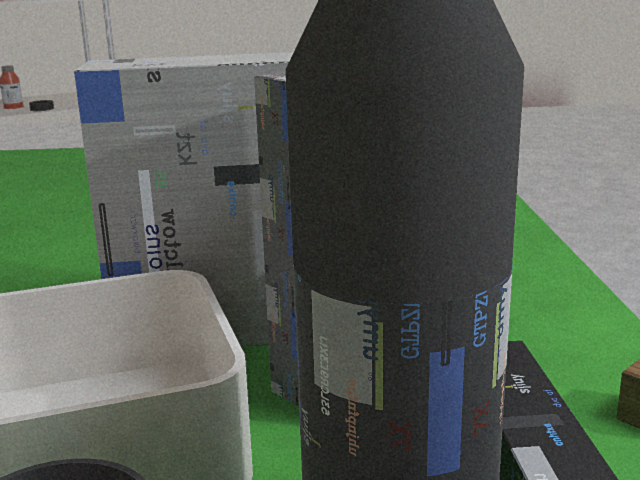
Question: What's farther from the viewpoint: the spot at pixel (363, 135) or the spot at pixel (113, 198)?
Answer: the spot at pixel (113, 198)

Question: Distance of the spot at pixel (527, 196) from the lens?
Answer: about 118.8 inches

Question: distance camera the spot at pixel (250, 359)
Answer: about 22.1 inches

